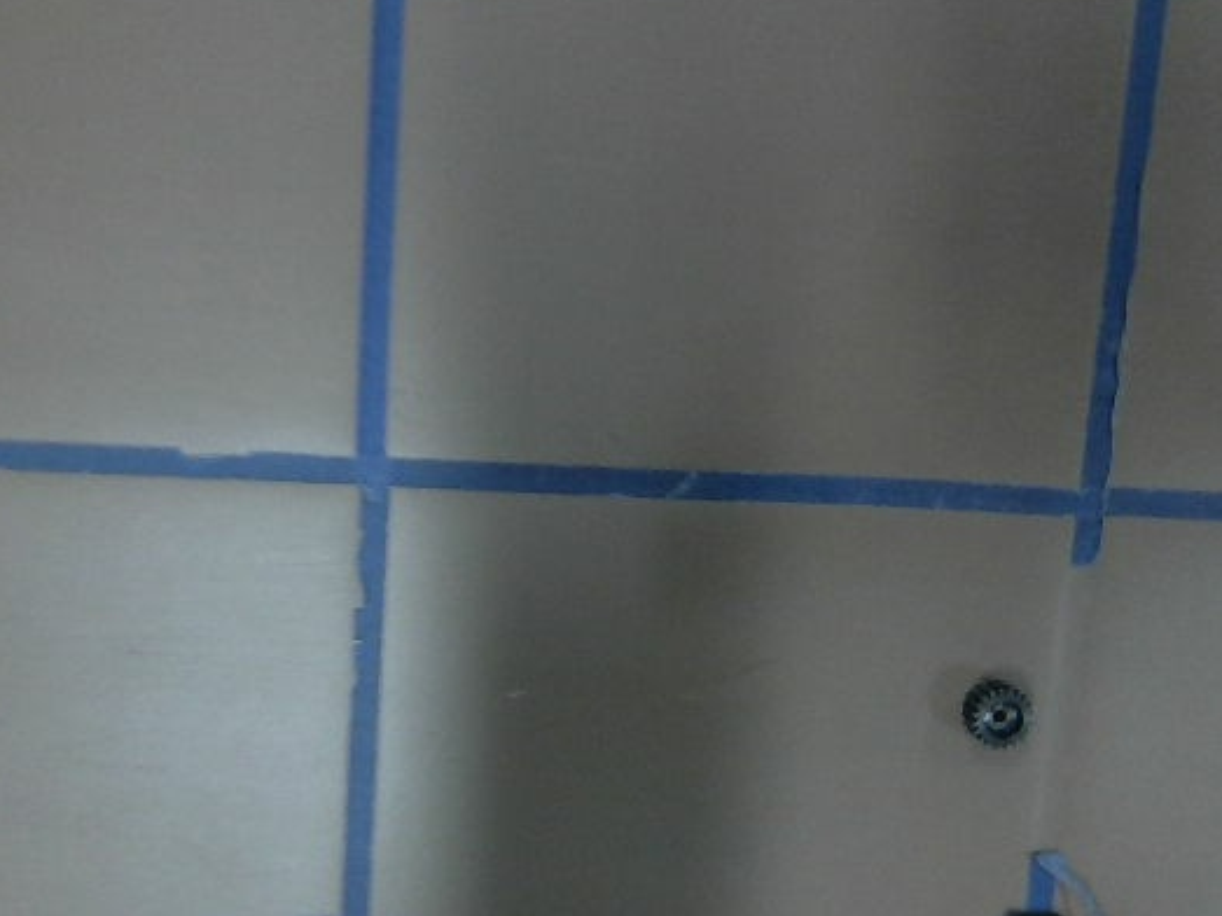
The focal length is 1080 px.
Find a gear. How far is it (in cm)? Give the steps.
Position in the image: (996, 709)
Edge pixels: (966, 699), (1027, 729)
Span in the image = sqrt((1027 - 966)^2 + (729 - 699)^2) = 68 px
True span ≈ 2.2 cm
Depth = focal length * true span / span in the image = 1080 * 2.2 / 68 = 34.9 cm
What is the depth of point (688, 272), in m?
0.316
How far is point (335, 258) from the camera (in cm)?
31.3
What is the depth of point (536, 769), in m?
0.335
